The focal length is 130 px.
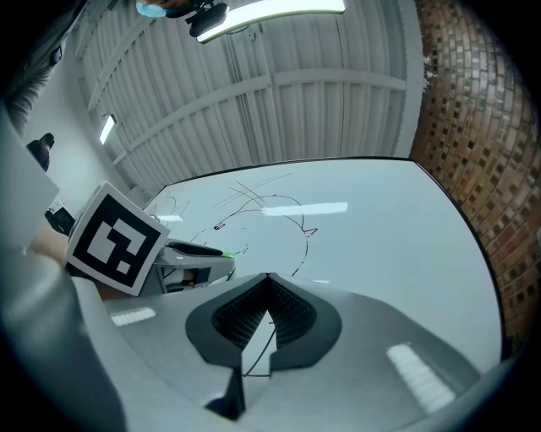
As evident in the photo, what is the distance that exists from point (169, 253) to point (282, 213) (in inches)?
8.13

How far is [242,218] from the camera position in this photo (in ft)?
0.934

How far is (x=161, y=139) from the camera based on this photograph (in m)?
1.606

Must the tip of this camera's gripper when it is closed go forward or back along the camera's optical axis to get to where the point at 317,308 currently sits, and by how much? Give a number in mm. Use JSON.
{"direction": "back", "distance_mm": 50}

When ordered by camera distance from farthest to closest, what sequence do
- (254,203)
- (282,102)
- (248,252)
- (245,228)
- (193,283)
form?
(282,102) → (254,203) → (245,228) → (248,252) → (193,283)

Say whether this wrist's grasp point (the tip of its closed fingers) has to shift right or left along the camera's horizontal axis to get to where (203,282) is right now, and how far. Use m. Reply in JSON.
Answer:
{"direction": "left", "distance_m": 0.073}

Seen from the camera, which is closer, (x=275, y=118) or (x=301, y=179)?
(x=301, y=179)

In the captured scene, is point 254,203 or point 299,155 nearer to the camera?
point 254,203

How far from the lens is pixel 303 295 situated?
7.0cm

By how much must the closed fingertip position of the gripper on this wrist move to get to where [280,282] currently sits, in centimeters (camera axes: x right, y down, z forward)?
(1.5, 0.0, -1.8)

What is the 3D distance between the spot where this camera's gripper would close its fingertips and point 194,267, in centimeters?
7.6

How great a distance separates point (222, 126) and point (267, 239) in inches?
68.76

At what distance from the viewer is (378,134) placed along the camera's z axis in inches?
41.65

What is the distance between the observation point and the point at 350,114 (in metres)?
1.019

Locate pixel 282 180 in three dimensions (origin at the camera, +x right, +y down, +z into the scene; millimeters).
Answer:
(39, -91, 352)

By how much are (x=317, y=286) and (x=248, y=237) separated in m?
0.177

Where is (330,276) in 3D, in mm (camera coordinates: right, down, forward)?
(87, 90, 158)

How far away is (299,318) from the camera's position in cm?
6.4

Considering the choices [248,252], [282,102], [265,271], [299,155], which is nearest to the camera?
[265,271]

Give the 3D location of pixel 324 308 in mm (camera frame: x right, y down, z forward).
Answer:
(29, 52, 56)

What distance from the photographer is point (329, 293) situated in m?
0.070

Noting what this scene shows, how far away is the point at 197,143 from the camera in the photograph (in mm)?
1624

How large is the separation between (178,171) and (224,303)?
2.777 metres

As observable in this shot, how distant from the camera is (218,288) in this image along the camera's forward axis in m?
0.077

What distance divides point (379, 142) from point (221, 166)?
219.4 centimetres

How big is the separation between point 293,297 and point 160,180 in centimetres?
350.8

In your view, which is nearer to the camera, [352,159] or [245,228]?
[245,228]
